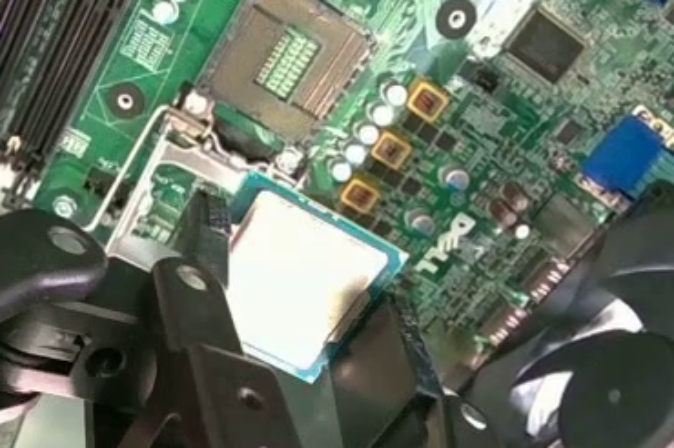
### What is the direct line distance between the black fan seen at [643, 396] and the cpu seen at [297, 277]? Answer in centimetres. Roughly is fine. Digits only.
9

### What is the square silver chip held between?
The black gripper's fingers

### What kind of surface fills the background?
A green circuit board

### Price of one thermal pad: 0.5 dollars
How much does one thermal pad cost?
0.5 dollars

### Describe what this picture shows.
A black robotic gripper holds a processor chip above a green Dell computer motherboard, near an open metal frame and an empty socket.

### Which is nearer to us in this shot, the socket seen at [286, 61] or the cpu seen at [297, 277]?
cpu

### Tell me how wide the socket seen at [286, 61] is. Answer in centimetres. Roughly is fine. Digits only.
4

